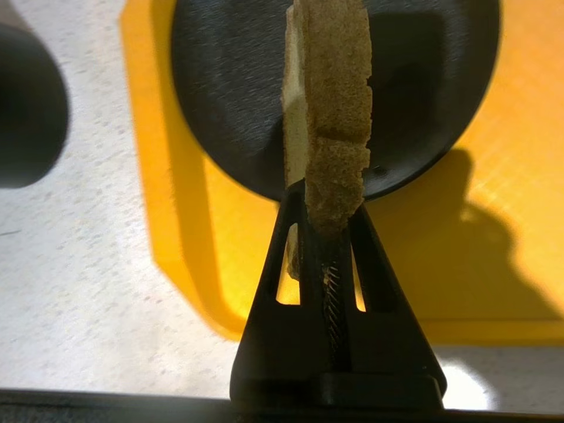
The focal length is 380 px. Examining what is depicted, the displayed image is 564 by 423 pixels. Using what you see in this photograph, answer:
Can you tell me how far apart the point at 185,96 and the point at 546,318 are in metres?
0.281

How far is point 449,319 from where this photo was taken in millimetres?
256

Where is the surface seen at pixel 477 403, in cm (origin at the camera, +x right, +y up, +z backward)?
(13.6, -13.3, -25.8)

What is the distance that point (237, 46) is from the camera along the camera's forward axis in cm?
25.5

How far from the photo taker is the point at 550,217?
0.234 meters

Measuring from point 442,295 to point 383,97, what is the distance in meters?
0.137

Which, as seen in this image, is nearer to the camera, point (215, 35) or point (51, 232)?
point (215, 35)

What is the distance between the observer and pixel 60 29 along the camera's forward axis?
0.294 meters

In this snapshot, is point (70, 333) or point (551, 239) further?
point (70, 333)

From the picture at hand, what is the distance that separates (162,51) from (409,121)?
0.168 metres

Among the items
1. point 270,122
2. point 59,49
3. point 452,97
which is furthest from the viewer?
point 59,49

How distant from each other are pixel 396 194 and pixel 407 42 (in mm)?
94

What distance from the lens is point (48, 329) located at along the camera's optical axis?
34.1 cm

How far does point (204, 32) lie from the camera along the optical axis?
0.839 ft

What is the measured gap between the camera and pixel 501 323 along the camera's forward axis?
0.811 ft

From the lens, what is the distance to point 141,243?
305 mm

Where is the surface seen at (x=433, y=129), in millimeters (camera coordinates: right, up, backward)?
(91, 49, -226)

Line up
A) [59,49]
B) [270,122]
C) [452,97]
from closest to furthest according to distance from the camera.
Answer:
[452,97], [270,122], [59,49]

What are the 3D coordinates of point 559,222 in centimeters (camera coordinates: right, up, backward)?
(17.3, -0.7, -23.3)

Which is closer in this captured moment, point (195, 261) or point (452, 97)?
point (452, 97)

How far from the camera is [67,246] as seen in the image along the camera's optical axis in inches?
12.68

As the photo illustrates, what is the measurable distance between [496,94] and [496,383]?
19.3cm

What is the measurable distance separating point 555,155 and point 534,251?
6.1cm
